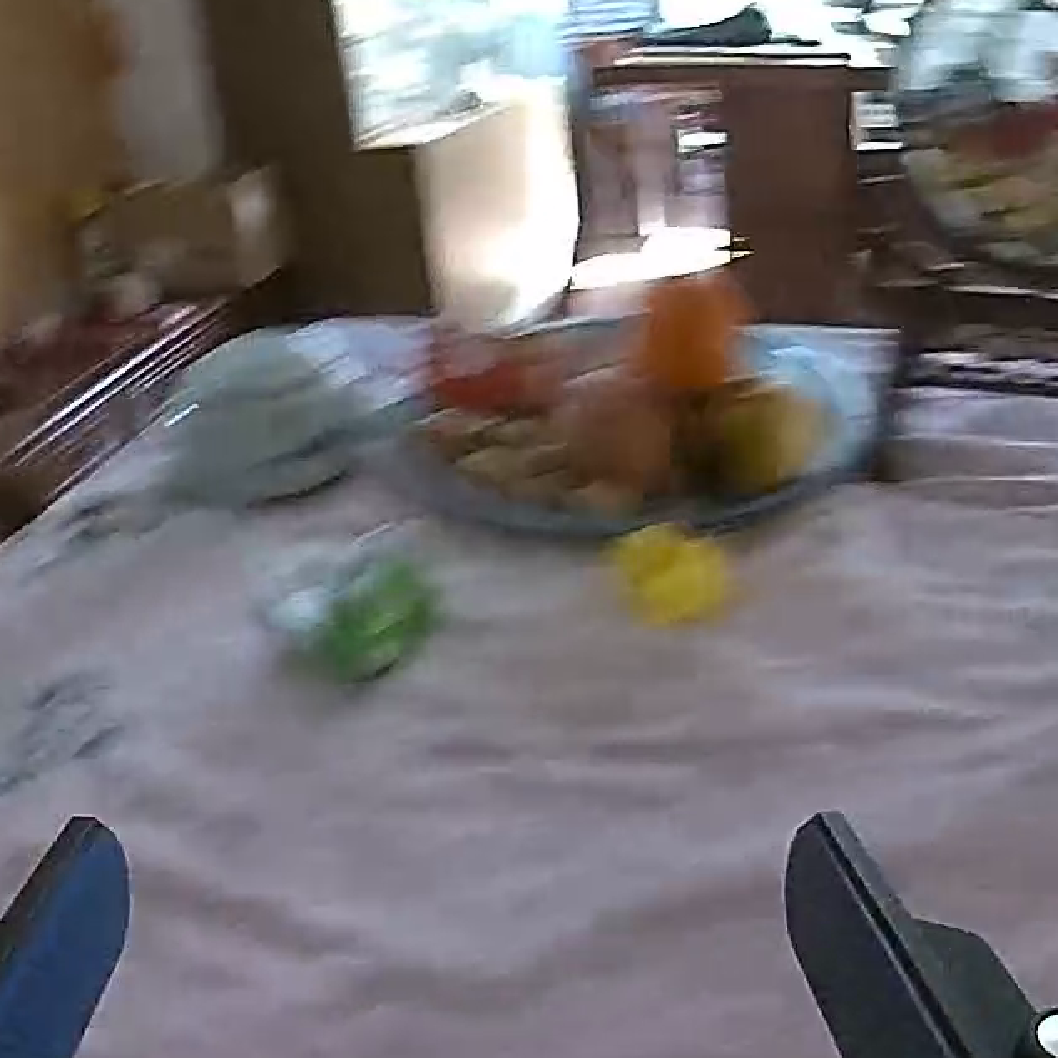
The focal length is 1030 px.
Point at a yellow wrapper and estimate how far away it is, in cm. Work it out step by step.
Position in the image: (671, 574)
Edges: (660, 525), (685, 626)
Size in pixels = √((685 - 660)² + (626 - 525)²) = 104 px
Actual size ≈ 5.2 cm
Distance = focal length × actual size / size in pixels = 1030 × 5.2 / 104 = 51.5 cm
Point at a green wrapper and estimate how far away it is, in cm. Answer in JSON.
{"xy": [366, 615], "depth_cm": 50.1}
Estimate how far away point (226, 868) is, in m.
0.406
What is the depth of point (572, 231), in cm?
348.6
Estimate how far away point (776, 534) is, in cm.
57.3
